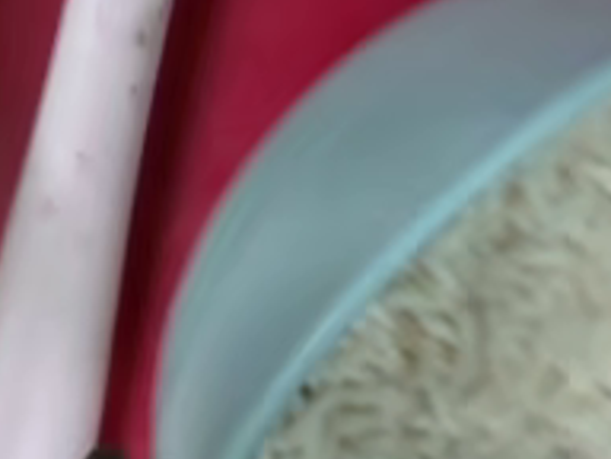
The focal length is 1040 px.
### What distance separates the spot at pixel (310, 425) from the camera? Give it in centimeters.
13

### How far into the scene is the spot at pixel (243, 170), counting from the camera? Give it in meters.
0.13

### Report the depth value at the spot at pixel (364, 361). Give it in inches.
5

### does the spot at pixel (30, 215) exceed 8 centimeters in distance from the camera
yes

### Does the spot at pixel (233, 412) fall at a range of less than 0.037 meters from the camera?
no

